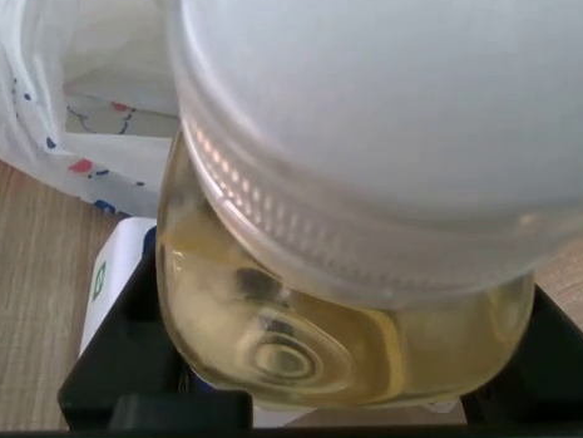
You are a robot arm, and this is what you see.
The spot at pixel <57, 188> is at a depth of 23.1 cm.
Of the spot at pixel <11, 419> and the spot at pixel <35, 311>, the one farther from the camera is the spot at pixel <35, 311>.
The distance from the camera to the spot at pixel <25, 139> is 20.8 cm.
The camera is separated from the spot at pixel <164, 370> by 7.4 cm.
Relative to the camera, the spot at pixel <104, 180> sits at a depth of 22.4 cm.
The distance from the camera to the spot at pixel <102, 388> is 7.1 cm.
